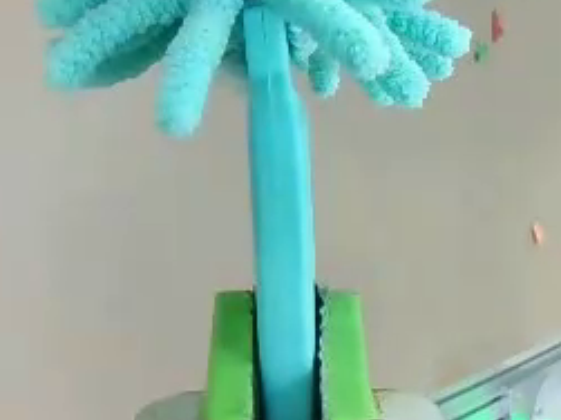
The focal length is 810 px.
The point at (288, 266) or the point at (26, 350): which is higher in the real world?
the point at (288, 266)
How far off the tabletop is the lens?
405 millimeters
